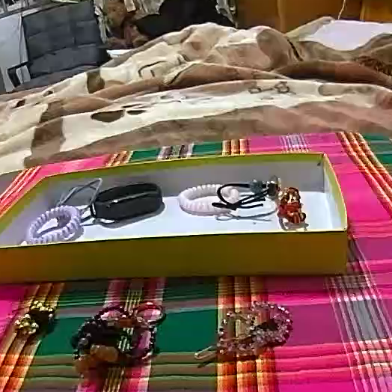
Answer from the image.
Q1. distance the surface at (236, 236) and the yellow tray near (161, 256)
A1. 0.054 m

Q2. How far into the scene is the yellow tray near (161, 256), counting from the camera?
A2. 0.308 m

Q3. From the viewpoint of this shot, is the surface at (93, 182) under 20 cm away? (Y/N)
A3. N

